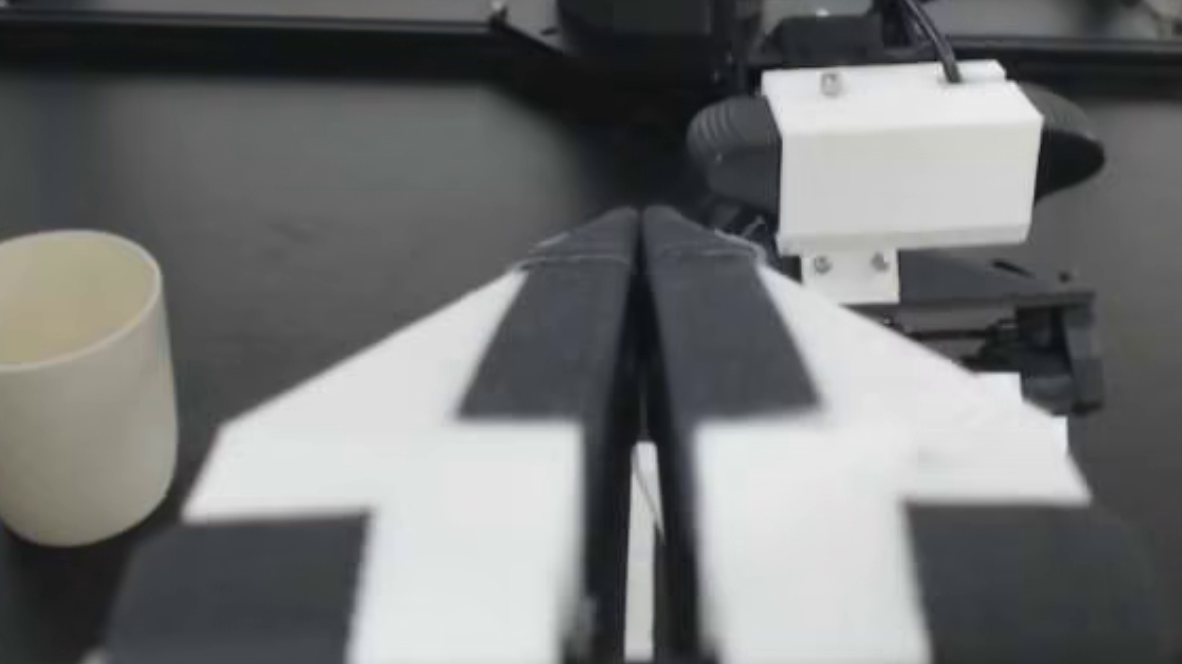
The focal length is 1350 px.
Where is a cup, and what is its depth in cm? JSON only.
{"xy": [53, 381], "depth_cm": 40.9}
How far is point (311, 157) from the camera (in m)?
0.646
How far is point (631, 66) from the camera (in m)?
0.688
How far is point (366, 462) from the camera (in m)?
0.065
